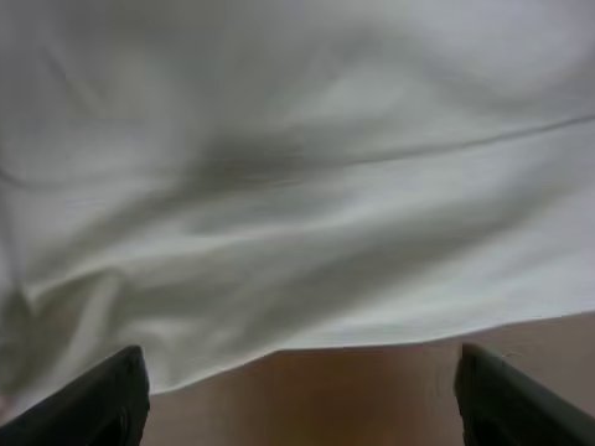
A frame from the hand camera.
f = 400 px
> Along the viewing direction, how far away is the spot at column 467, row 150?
roughly 115 mm
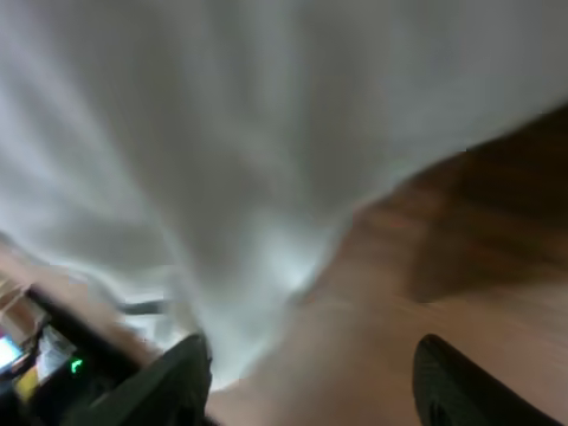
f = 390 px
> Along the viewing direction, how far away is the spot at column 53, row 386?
roughly 465 mm
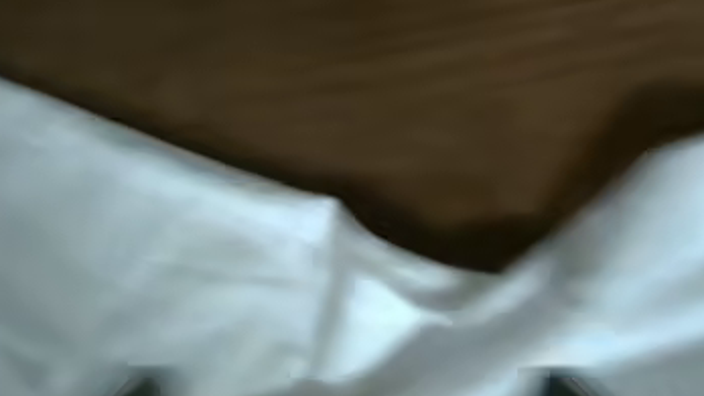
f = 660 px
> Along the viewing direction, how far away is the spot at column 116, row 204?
roughly 231 mm
